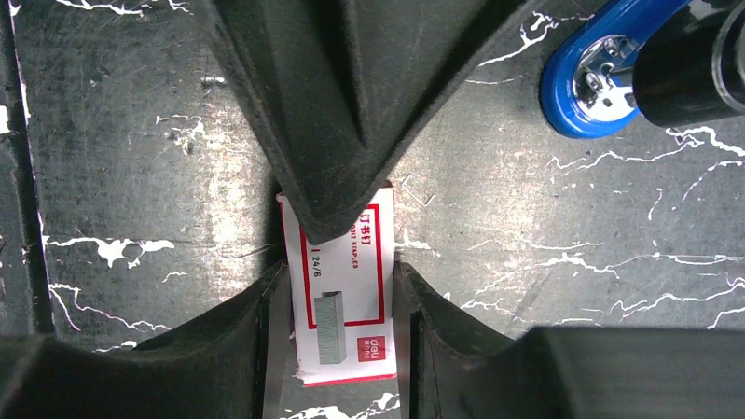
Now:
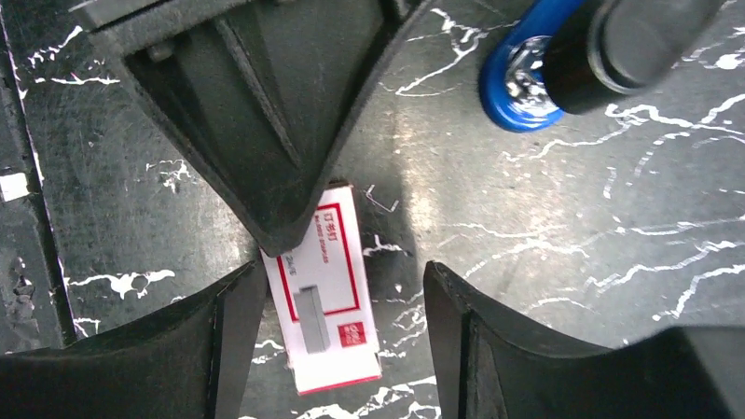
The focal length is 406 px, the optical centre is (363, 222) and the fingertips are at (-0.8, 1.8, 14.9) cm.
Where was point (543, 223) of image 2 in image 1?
[580, 238]
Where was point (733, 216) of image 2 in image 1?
out of view
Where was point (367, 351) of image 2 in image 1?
[384, 367]
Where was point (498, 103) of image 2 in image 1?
[560, 102]
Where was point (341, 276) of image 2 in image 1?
[369, 285]
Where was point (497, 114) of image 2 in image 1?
[557, 114]
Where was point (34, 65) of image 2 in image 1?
out of view
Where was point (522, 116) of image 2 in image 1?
[582, 120]
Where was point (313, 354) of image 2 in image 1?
[326, 364]
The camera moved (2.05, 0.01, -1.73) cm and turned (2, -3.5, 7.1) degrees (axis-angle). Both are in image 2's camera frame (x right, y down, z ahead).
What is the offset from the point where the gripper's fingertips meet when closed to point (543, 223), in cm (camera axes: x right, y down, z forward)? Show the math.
In image 1: (580, 238)
Lens distortion: small
Corrected for the turn = (580, 238) rotated by (-2, 3.5, -7.1) degrees = (614, 223)
Parallax in x = 614 - 543 = 71 px
Pixels from centre = 614 - 363 = 251 px
Depth = (focal length × move right - pixels from centre × move ahead) / parallax = (406 × 2.05 - 251 × (-1.73)) / 71 = (832.3 - (-434.23)) / 71 = 1266.53 / 71 = 17.8 cm
Right of the camera = (x - centre x) × depth / focal length = (543 - 363) × 17.8 / 406 = 7.9 cm
Down from the camera = (y - centre y) × depth / focal length = (223 - 222) × 17.8 / 406 = 0.0 cm
Offset = (right, down, depth) - fingertips = (7.9, 0.0, 17.8) - (-0.8, 1.8, 14.9) = (8.7, -1.8, 2.9) cm
Between the fingers? no
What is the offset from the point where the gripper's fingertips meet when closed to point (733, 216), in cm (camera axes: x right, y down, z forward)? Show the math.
In image 1: out of view, so can't triangulate
Estimated depth ≈ 17.9 cm
Right of the camera ≈ 16.6 cm
Down from the camera ≈ -0.2 cm
Offset = (right, down, depth) - fingertips = (16.6, -0.2, 17.9) - (-0.8, 1.8, 14.9) = (17.4, -2.0, 3.0) cm
Between the fingers? no
